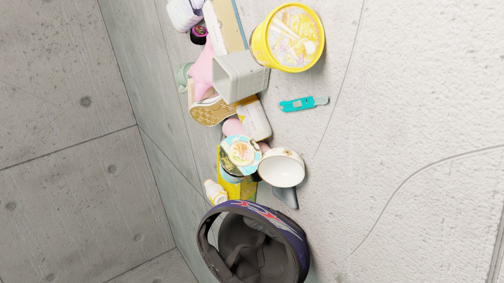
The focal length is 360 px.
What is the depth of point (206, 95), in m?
1.198
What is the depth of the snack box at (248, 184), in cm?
121.4
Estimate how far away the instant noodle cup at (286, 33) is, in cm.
67.6
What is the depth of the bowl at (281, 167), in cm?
87.7
